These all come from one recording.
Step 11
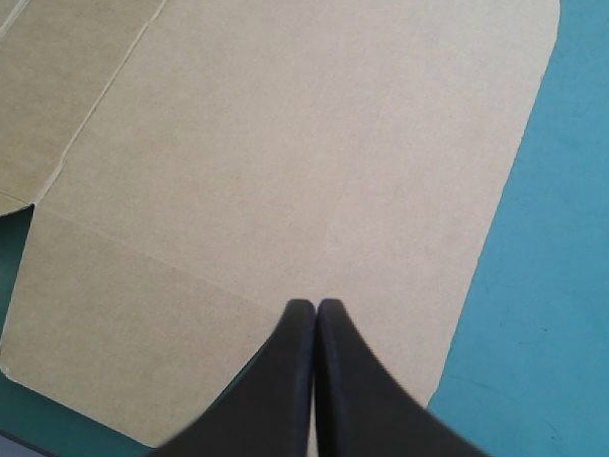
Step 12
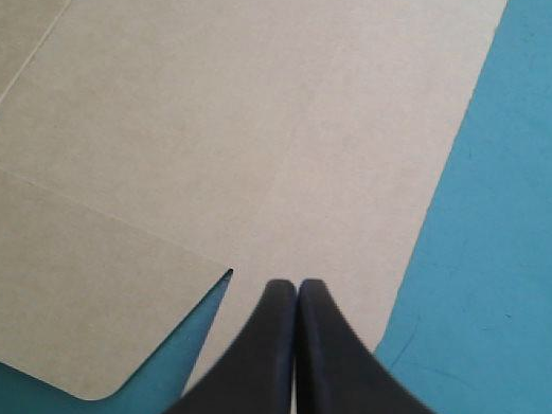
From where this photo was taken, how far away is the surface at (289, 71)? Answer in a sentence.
The camera's distance to the surface at (289, 71) comes out to 14.1 inches.

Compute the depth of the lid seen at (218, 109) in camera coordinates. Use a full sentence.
The z-distance from the camera to the lid seen at (218, 109) is 13.7 inches.

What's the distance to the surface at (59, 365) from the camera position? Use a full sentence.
The picture puts the surface at (59, 365) at a depth of 12.1 inches.

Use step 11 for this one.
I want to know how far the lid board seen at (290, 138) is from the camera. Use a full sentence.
Seen from the camera, the lid board seen at (290, 138) lies at a depth of 13.8 inches.

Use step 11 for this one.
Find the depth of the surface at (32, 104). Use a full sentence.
In camera coordinates, the surface at (32, 104) has a depth of 13.8 inches.

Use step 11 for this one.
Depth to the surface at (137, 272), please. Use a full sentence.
From where the picture was taken, the surface at (137, 272) is about 12.8 inches away.

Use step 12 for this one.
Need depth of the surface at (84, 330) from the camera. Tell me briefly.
The depth of the surface at (84, 330) is 12.3 inches.

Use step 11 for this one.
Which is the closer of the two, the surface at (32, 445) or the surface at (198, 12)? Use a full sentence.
Weighing the surface at (32, 445) against the surface at (198, 12) for camera distance, the nearer is the surface at (32, 445).

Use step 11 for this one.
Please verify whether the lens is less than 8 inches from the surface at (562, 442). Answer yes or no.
No.

